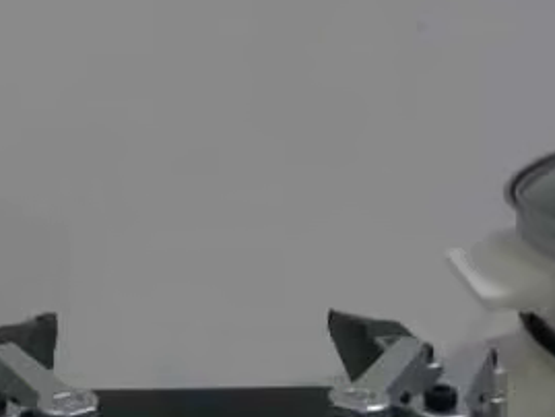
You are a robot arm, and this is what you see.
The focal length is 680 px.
Tell me which of the surface at <343, 133> and the surface at <500, 283> is more distant from the lens.
Answer:
Farther: the surface at <343, 133>
Estimate the camera's range to the surface at <157, 164>. Answer in cm.
Answer:
Maybe 64.8 centimeters.
Quick one: depth of the surface at <62, 139>, in cm?
Answer:
Around 63.8 centimeters.
